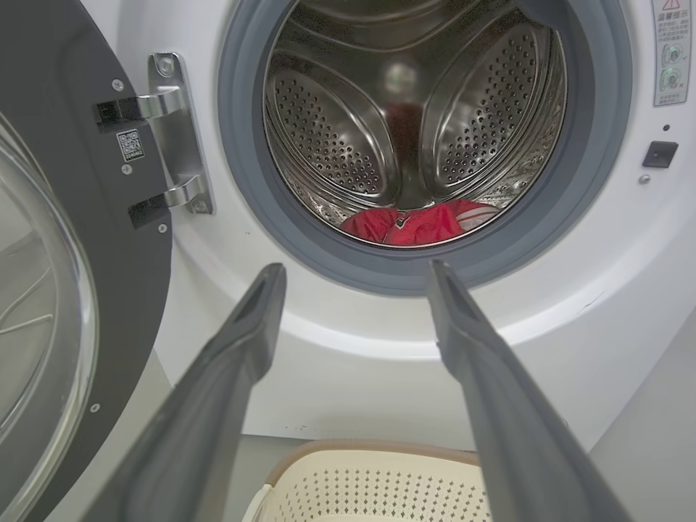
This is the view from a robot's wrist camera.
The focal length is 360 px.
The distance between the lens and point (533, 406) is 6.1 centimeters.
From the viewpoint, point (410, 241) is farther than point (324, 288) by approximately 7.9 centimeters.
Seen from the camera, point (228, 380) lies at a depth of 7.6 centimeters.
From where the picture was taken, point (626, 335) is about 37.4 centimeters away.
distance from point (271, 420) to point (533, 406) is roughly 53.4 centimeters
Point (443, 120) has a depth from the camera of 65.9 centimeters.
